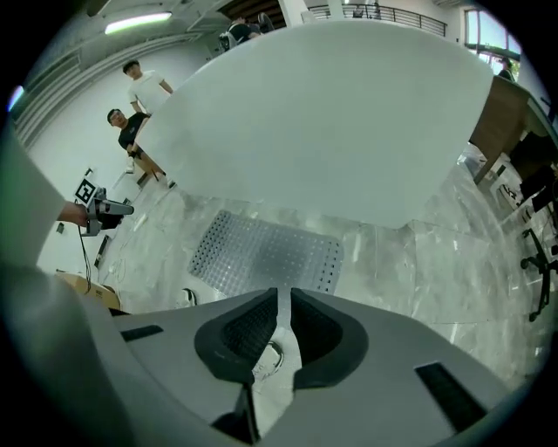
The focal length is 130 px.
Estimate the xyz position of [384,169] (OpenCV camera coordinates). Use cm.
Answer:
(25.1, -13.6, 26.3)

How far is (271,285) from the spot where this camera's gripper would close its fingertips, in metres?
0.39

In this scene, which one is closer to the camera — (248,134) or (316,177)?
(248,134)

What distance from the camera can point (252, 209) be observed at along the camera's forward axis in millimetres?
655

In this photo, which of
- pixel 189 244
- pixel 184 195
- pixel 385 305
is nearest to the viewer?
pixel 385 305

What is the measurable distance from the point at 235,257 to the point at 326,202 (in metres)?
0.44

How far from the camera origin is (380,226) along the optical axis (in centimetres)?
45.1

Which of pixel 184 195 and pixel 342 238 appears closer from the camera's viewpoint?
pixel 342 238

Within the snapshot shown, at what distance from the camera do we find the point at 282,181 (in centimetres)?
44.8

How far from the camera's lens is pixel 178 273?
58.3cm

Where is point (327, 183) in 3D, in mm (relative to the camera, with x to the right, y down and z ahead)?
(139, -127, 384)

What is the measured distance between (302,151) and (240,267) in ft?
1.58

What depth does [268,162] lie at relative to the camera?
1.289 feet

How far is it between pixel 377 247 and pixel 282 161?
17.68 inches

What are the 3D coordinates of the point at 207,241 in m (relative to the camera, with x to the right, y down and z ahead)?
(-0.397, 0.088, 0.632)

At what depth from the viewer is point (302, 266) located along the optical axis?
462mm

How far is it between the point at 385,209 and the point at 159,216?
154.6 cm

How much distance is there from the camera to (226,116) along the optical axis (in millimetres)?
278

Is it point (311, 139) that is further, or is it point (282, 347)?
point (282, 347)

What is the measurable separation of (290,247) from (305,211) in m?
0.17

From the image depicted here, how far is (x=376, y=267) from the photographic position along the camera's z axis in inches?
15.38

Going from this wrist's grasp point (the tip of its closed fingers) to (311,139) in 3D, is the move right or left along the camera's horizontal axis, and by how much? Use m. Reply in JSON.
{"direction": "right", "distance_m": 0.076}

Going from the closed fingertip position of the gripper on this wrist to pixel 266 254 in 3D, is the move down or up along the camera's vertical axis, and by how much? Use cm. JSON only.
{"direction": "down", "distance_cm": 6.7}

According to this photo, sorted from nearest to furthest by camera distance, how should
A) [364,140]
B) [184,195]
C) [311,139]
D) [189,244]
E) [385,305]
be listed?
[364,140] < [311,139] < [385,305] < [189,244] < [184,195]

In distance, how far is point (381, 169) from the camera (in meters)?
0.27

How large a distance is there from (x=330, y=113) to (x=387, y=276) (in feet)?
1.66

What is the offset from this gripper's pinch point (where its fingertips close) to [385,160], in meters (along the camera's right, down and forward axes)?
(0.247, -0.203, 0.134)
